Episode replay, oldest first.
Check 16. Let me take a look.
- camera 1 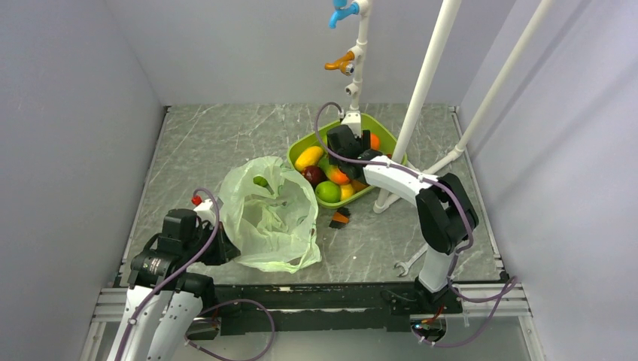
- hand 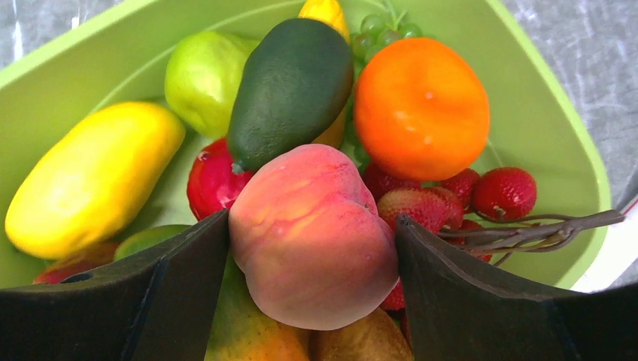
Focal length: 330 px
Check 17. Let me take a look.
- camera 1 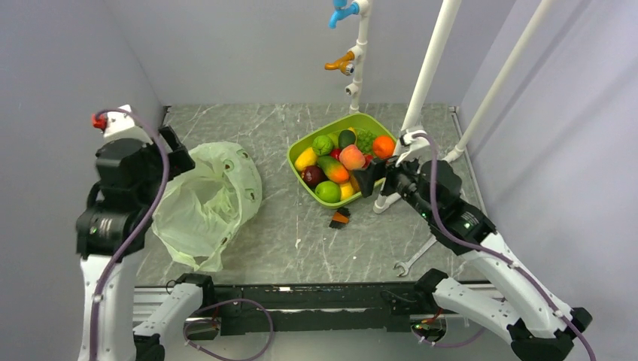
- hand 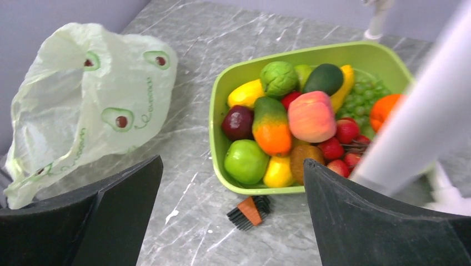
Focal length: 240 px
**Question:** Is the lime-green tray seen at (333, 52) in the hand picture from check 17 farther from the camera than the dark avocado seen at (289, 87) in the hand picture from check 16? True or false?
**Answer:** true

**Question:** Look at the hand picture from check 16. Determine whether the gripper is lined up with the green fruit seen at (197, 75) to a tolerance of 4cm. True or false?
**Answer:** false

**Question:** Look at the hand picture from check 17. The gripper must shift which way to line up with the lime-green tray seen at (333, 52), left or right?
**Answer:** right

